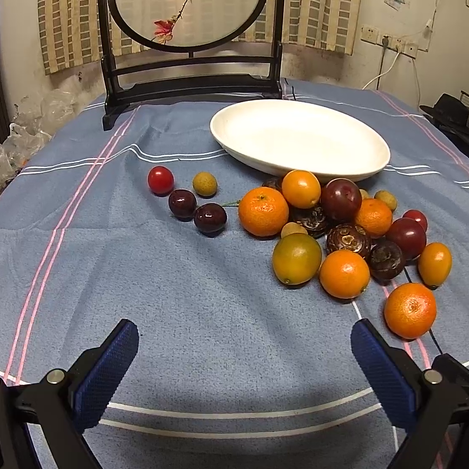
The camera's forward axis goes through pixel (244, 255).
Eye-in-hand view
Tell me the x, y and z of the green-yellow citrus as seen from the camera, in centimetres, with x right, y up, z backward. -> (3.8, -0.7, -18.5)
